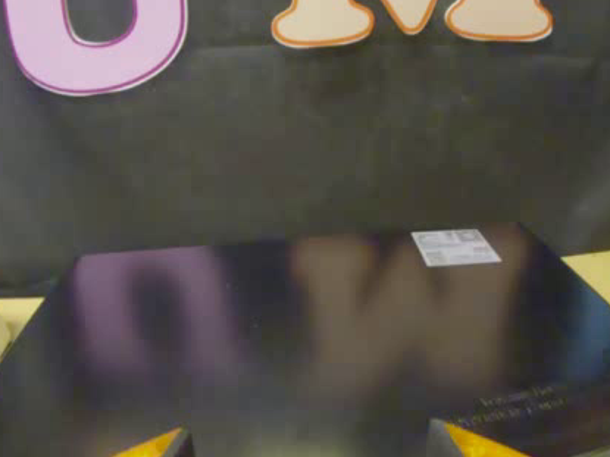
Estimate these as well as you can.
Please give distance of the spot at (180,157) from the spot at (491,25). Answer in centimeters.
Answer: 42.6 cm
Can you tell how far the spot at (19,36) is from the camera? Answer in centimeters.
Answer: 49.6 cm
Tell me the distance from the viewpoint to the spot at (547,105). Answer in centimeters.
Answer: 55.2 cm
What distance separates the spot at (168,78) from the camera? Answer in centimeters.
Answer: 53.4 cm
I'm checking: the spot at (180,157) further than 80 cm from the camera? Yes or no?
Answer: No
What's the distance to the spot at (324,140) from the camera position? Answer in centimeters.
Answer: 57.5 cm
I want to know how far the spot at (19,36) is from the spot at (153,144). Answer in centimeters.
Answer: 25.8 cm
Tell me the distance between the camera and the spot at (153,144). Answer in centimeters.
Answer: 57.3 cm
